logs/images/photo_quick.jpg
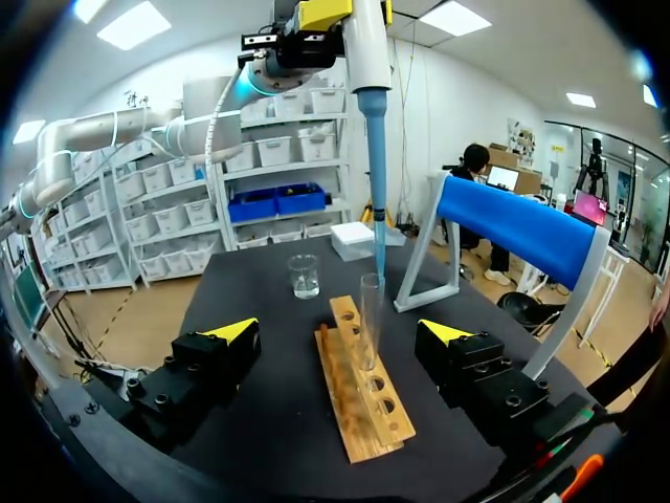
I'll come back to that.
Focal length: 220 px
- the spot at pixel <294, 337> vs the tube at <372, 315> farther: The spot at pixel <294, 337>
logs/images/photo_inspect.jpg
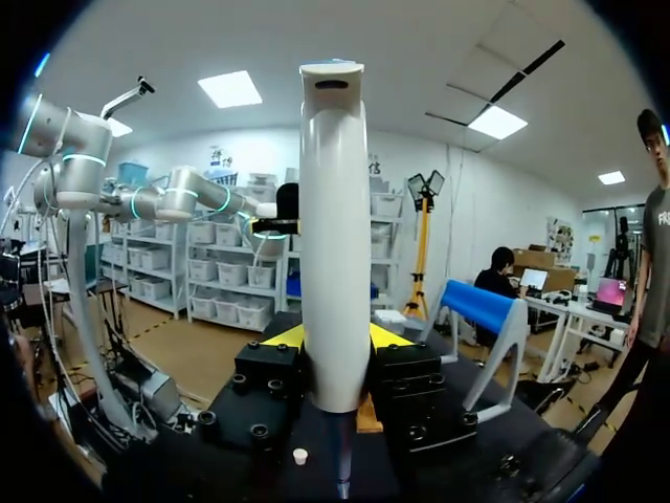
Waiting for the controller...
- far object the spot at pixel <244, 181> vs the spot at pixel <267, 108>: The spot at pixel <244, 181>
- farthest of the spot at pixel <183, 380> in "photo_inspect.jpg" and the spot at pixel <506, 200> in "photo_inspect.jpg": The spot at pixel <506, 200> in "photo_inspect.jpg"
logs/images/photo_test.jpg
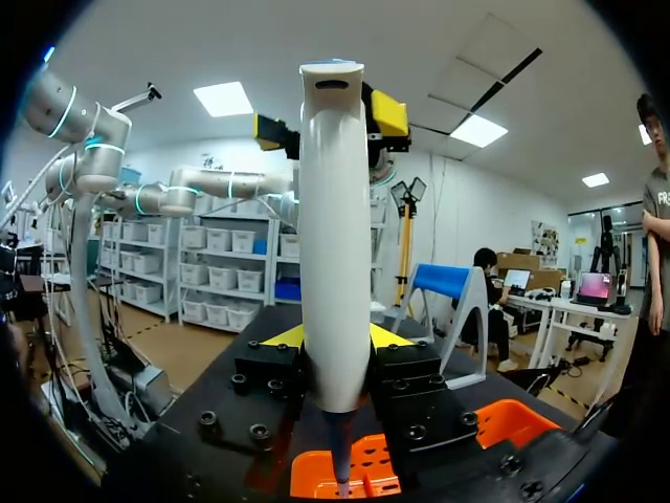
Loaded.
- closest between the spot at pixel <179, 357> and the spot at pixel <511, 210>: The spot at pixel <179, 357>
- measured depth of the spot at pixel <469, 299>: 36.6 cm
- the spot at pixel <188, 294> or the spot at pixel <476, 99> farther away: The spot at pixel <188, 294>
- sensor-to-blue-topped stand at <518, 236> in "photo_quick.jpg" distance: 20.0 cm
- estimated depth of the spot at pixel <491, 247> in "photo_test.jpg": 298.8 cm
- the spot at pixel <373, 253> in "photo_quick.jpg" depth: 64.9 cm
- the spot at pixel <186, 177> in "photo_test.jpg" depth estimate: 62.2 cm
